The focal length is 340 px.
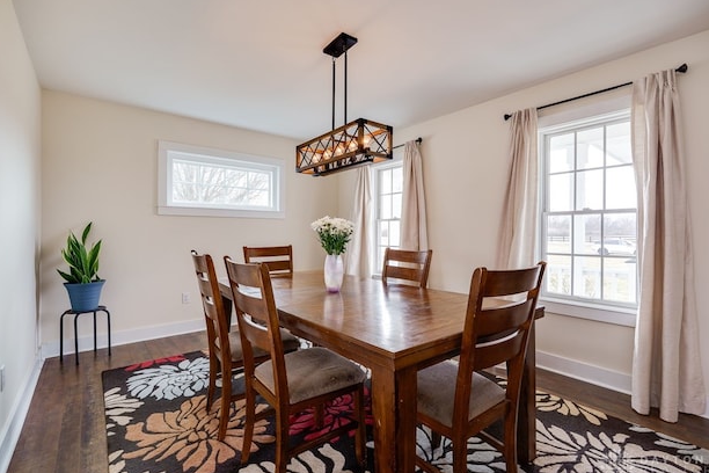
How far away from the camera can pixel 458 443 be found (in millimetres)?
1273

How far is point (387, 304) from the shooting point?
184 cm

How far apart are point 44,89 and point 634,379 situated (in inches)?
209

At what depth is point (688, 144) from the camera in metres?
2.23

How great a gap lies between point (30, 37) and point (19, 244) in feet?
4.54

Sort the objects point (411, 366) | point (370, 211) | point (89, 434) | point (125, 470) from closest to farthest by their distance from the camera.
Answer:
point (411, 366) → point (125, 470) → point (89, 434) → point (370, 211)

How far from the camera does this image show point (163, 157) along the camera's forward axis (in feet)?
12.4

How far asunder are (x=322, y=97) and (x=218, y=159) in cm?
167

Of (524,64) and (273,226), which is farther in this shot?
(273,226)

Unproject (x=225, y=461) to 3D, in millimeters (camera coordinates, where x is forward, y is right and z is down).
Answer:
(1739, -647, 1130)

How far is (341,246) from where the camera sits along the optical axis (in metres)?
2.20

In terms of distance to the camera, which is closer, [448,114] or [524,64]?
[524,64]

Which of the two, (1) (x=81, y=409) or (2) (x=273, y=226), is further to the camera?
(2) (x=273, y=226)

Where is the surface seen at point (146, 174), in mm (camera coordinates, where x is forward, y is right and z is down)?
(3718, -2244, -671)

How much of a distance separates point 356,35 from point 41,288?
3.52m

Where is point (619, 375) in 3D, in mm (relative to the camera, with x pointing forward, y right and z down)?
(2532, 1964, 1025)

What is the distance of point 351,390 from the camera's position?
5.44ft

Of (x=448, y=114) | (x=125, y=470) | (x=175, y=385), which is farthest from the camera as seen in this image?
(x=448, y=114)

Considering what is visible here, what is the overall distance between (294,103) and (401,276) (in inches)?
81.9

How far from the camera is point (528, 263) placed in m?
2.95

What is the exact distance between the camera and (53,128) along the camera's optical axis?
3207mm

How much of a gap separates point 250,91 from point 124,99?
51.9 inches

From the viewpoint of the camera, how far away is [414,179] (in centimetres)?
395
